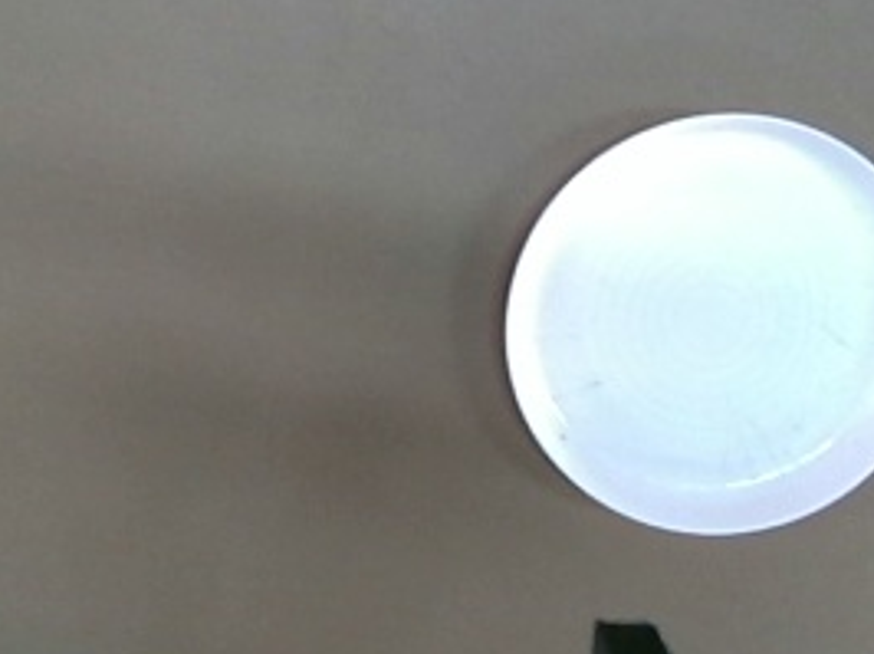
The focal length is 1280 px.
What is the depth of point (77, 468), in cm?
58.3
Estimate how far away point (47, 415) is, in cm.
58.0
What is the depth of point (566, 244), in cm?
55.4
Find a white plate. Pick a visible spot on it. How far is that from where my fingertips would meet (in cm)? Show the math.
Where the fingertips would meet: at (230, 652), depth ≈ 16.4 cm
White plate: at (724, 330), depth ≈ 55.8 cm
Forward = object depth - fingertip depth = 55.8 - 16.4 = 39.4 cm
Right of the fingertips ≈ 19.1 cm
Down from the fingertips ≈ 0.2 cm
Straight-line distance = √(forward² + right² + down²) = √(39.4² + 19.1² + 0.2²) = 43.8 cm
